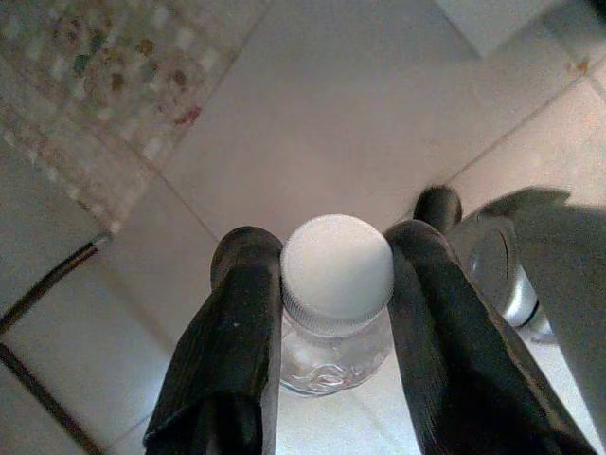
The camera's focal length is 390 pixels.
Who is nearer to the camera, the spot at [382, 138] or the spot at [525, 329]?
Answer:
the spot at [525, 329]
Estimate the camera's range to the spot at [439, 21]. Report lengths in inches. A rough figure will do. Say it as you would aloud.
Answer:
twenty-one inches
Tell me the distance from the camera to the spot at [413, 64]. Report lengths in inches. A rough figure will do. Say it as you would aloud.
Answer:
twenty-two inches
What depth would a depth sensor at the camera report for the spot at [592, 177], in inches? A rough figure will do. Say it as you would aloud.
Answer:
twenty-one inches
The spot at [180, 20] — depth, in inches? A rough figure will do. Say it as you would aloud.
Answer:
twenty-four inches
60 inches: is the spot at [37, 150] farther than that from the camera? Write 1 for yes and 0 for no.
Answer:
0
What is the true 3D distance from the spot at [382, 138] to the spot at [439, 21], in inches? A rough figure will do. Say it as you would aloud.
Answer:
seven inches
